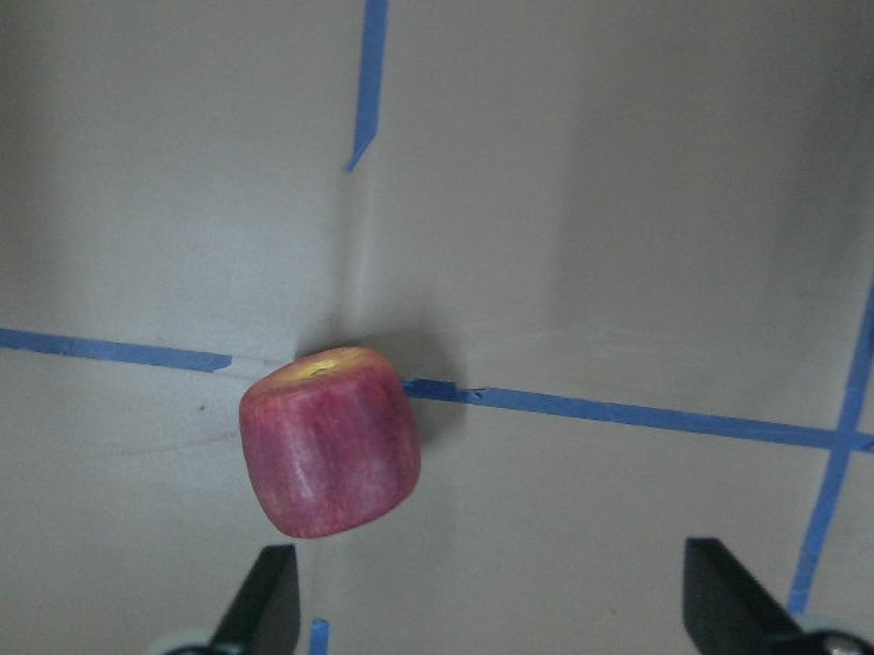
end effector approach offset of the red apple (centimeters) = 9.1
horizontal and vertical fingertip correction for the red apple (centimeters; use signs: + is right and down) = -5.5, -0.6
